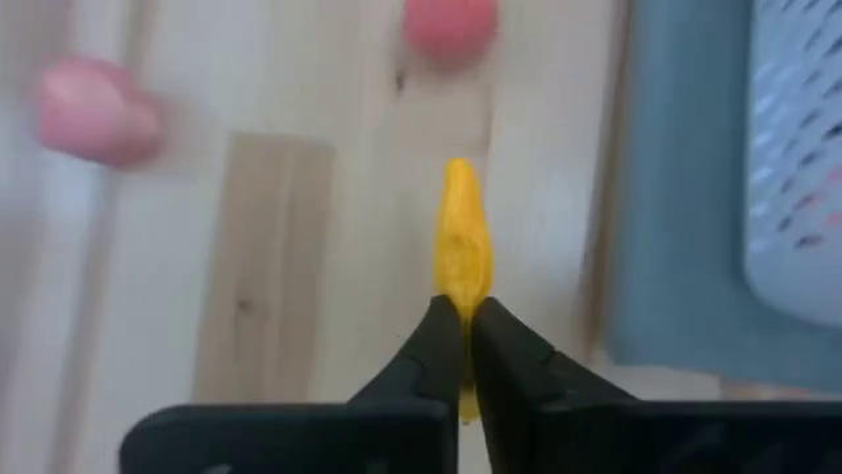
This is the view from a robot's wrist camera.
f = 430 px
> Compute the x-y correction (end-effector frame, no approach) needed to point the gripper at the pink toy fruit at column 98, row 112. Measure in centimetres. Roughly is fine.
11 left; 5 up
> Tell me whether the jaws would still fall short of the pink toy fruit at column 98, row 112 once pushed 1.7 cm along their axis.
yes
